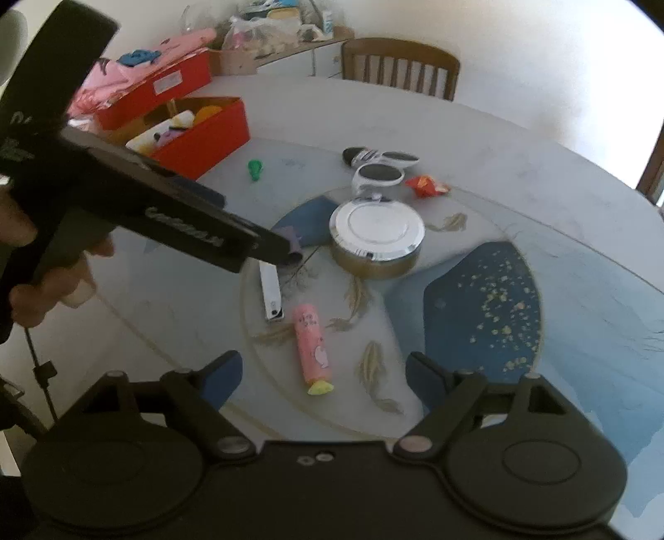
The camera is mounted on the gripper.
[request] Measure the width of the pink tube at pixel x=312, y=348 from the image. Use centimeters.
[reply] 1.6 centimeters wide.
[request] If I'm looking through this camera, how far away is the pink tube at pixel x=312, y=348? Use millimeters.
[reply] It's about 189 millimeters away.
